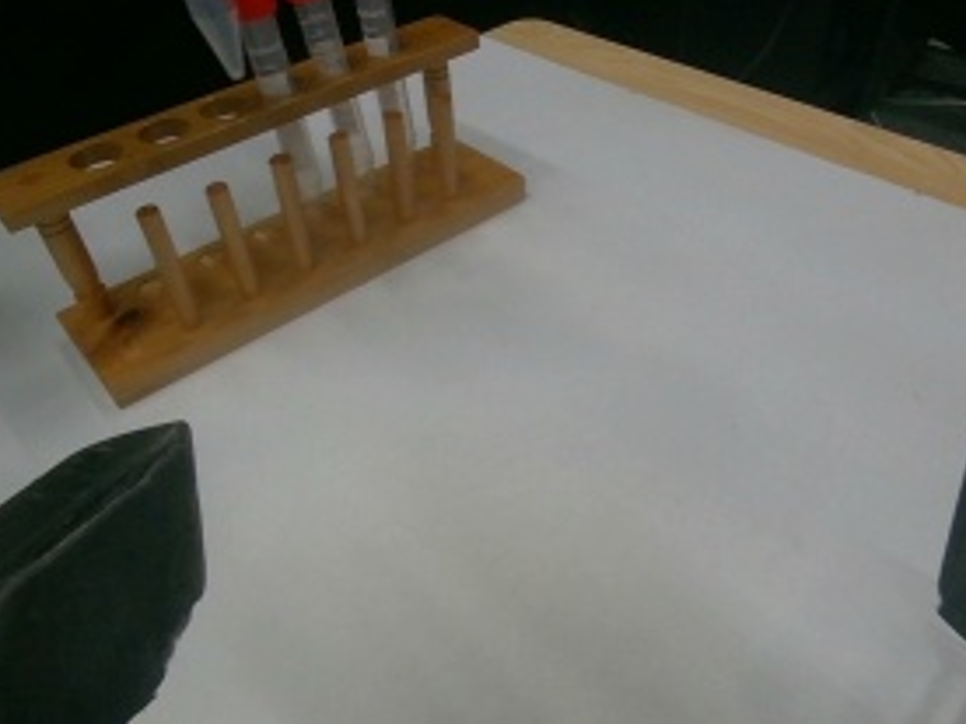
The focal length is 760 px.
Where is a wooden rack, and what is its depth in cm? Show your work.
Position in the image: (152, 327)
Edges: (67, 286), (457, 140)
Apparent span = sqrt((457 - 67)^2 + (286 - 140)^2) = 416 px
Real span: about 20.2 cm
Distance from the camera = focal length * real span / apparent span = 760 * 20.2 / 416 = 36.9 cm
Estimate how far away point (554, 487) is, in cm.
29.0
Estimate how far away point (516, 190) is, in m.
0.421
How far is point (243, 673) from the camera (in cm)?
24.4
